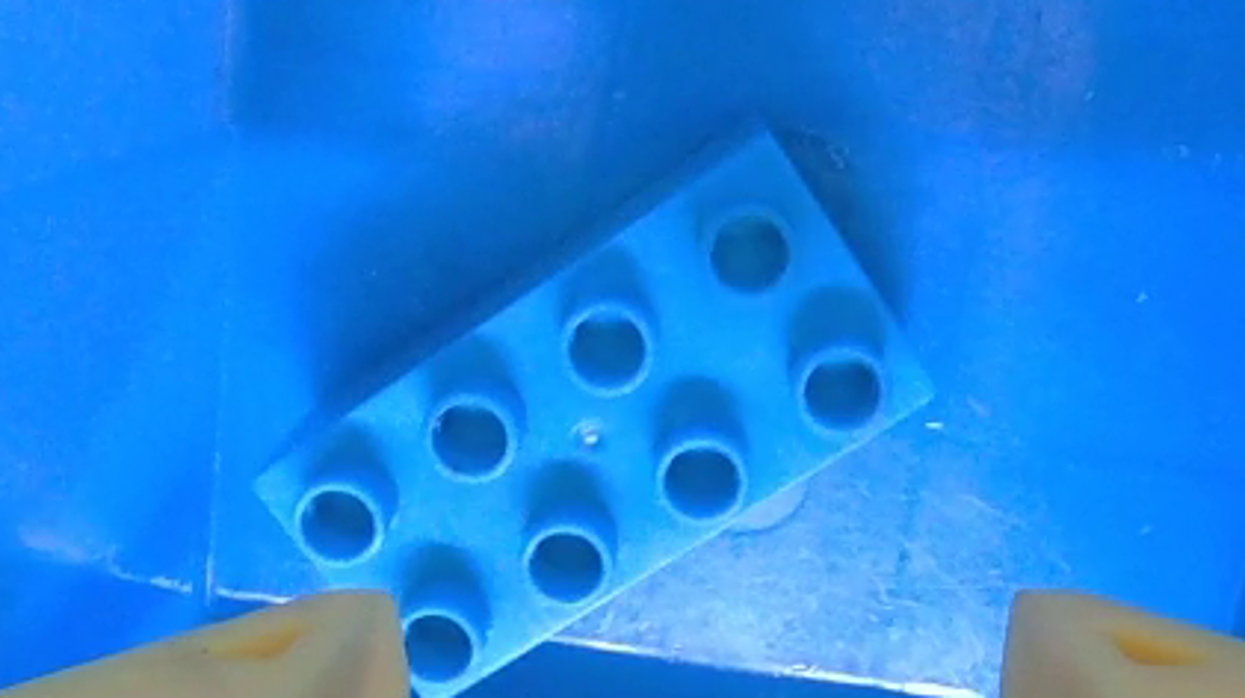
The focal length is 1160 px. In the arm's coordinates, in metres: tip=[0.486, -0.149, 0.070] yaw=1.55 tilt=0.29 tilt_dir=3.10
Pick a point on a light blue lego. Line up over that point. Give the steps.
Light blue lego: pixel (595, 412)
Going straight down, the gripper lands at: (700, 536)
Offset right in the image ~ -0.010 m
Offset up in the image ~ 0.013 m
Image right, in the arm's axes = (cos(yaw), sin(yaw)) = (cos(1.55), sin(1.55)) = (0.021, 1.000)
Image up, in the arm's axes = (-sin(yaw), cos(yaw)) = (-1.000, 0.021)
Move = offset right * image right + offset up * image up = -0.010 * (0.021, 1.000) + 0.013 * (-1.000, 0.021) = (-0.013, -0.010) m
New position = tip + move = (0.486, -0.149) + (-0.013, -0.010) = (0.473, -0.159) m
Distance to move = sqrt((-0.013)**2 + (-0.010)**2) = 0.016 m
Lined up before moving (within 0.02 m)? 0.016 < 0.02, so yes
